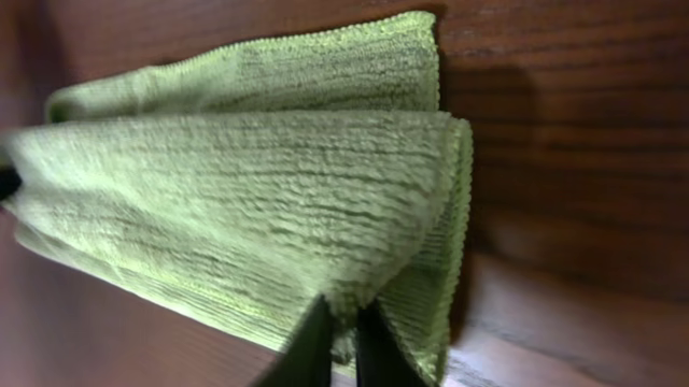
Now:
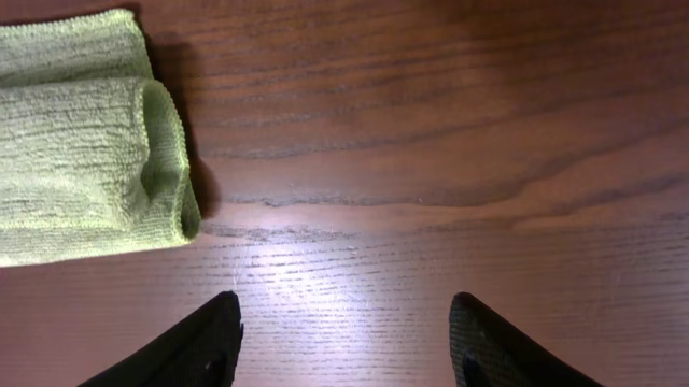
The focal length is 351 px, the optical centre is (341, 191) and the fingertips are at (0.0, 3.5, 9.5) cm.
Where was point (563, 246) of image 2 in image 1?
out of view
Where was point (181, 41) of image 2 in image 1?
[497, 63]
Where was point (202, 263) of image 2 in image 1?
out of view
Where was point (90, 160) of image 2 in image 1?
[335, 234]
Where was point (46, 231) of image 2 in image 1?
[220, 309]
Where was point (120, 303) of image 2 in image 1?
out of view
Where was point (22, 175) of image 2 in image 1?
[223, 228]
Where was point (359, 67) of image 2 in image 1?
out of view
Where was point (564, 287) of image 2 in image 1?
out of view
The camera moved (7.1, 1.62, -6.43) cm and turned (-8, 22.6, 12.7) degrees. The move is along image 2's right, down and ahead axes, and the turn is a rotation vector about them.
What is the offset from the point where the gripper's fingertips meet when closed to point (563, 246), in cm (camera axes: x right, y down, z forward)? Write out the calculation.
In image 1: out of view, so can't triangulate
Depth by eye: about 17.4 cm
Right of the camera: about 11.2 cm
Down from the camera: about 2.8 cm
Offset = (right, down, depth) - fingertips = (11.2, 2.8, 17.4) - (0.0, 3.5, 9.5) = (11.2, -0.7, 7.9) cm
Between the fingers? no
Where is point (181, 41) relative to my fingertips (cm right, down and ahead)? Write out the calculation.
In image 1: (497, 63)
Lens distortion: small
With the camera's turn undone = (497, 63) rotated by (8, -22.6, -12.7) degrees = (319, 0)
Parallax in x = 319 - 181 = 138 px
Pixels from centre = 319 - 341 = -22 px
Depth = (focal length * move right - pixels from centre * move ahead) / parallax = (351 * 7.1 - (-22) * (-6.43)) / 138 = (2492.1 - 141.46) / 138 = 2350.64 / 138 = 17.0 cm
Right of the camera = (x - centre x) * depth / focal length = (181 - 341) * 17.0 / 351 = -7.7 cm
Down from the camera = (y - centre y) * depth / focal length = (41 - 191) * 17.0 / 351 = -7.3 cm
Offset = (right, down, depth) - fingertips = (-7.7, -7.3, 17.0) - (0.0, 3.5, 9.5) = (-7.7, -10.8, 7.5) cm
Between the fingers? no
